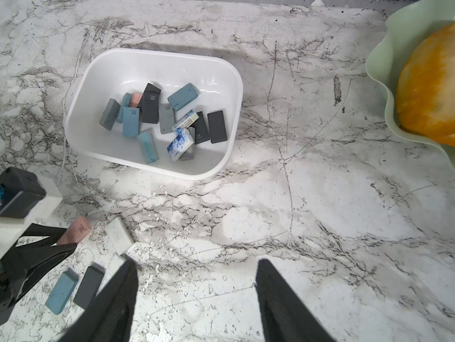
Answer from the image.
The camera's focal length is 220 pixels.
Question: Using screen coordinates where y increases downward, is the dy needed to move a cursor from the dark grey eraser at column 107, row 120 to the teal eraser at column 66, row 284 negative or positive?
Answer: positive

Question: Were the photo printed and hung upside down on a wall, which of the white eraser at column 122, row 241 or the dark grey eraser at column 107, row 120 would be seen nearer the ceiling?
Answer: the white eraser

Question: Which side edge, right or left, would the dark grey eraser at column 107, row 120 leave the frame through if it took the shortest horizontal path out?
Answer: left

